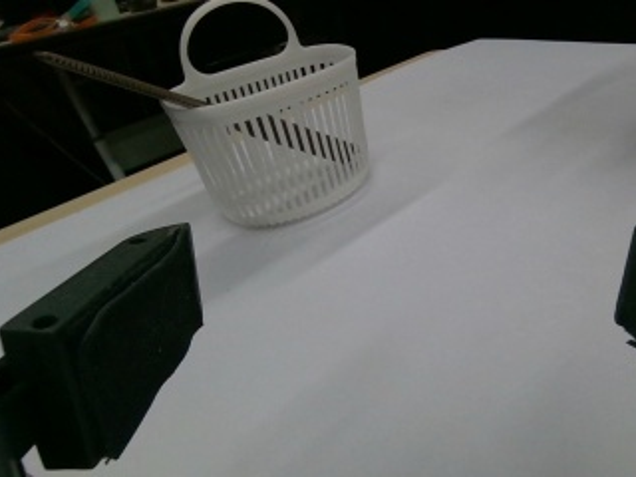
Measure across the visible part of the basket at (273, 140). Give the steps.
Actual span ≈ 12.7 cm
Edge pixels: (171, 121), (359, 99)
Apparent span = √((359 - 171)² + (121 - 99)²) = 189 px
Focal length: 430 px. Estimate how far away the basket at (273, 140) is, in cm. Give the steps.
Distance = focal length × actual span / apparent span = 430 × 12.7 / 189 = 28.9 cm
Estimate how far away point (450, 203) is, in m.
0.305
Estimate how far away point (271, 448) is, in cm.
17.5
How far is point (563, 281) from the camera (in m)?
0.226
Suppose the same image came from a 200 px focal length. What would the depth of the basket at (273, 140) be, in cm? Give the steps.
Distance = focal length × actual span / apparent span = 200 × 12.7 / 189 = 13.4 cm
